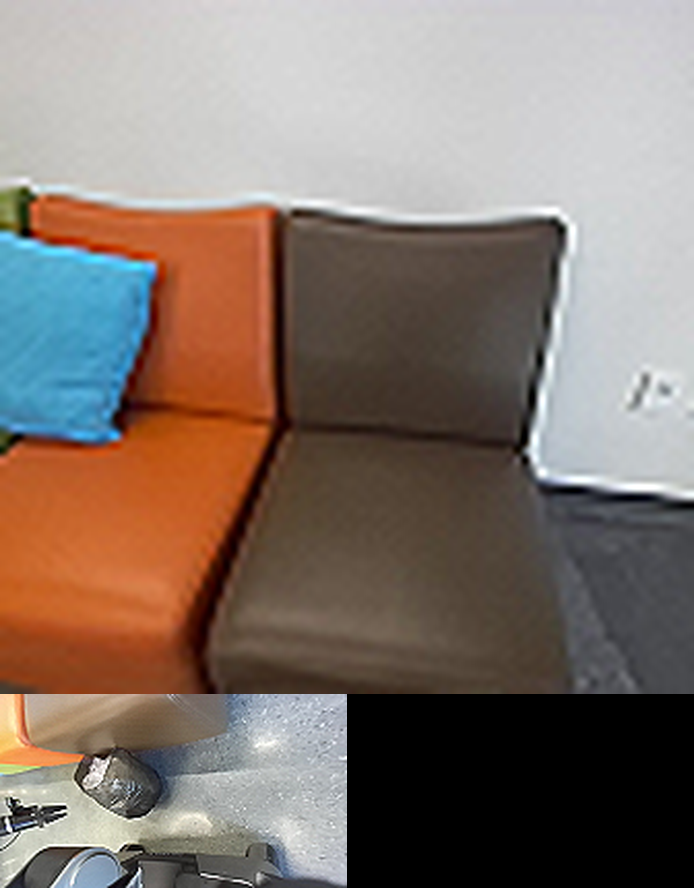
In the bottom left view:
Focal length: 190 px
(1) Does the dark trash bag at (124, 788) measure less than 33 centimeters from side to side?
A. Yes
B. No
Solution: A.
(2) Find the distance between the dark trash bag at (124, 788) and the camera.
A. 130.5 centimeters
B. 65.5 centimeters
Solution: B.
